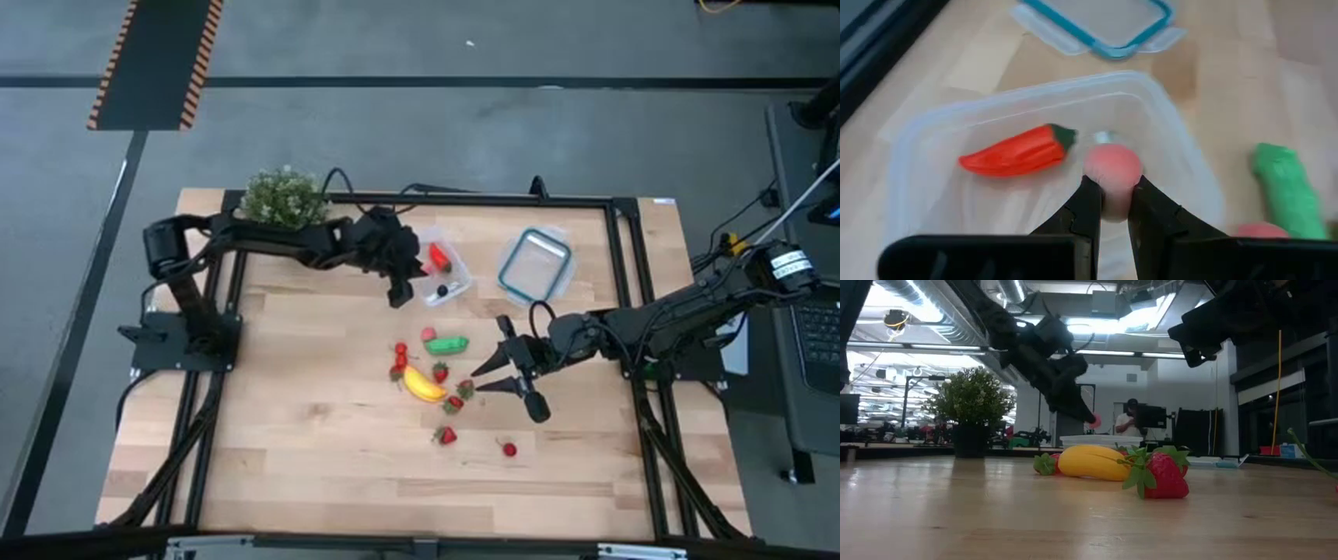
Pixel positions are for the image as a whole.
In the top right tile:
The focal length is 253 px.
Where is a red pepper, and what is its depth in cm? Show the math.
Location: (1015, 152)
Edges: (972, 172), (1075, 135)
Size in the image = √((1075 − 972)² + (172 − 135)²) = 109 px
Physical size ≈ 7.8 cm
Distance from the camera = focal length × physical size / size in the image = 253 × 7.8 / 109 = 18.1 cm
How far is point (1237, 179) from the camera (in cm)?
20.8
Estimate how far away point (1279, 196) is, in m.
0.181
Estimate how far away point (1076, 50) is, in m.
0.260
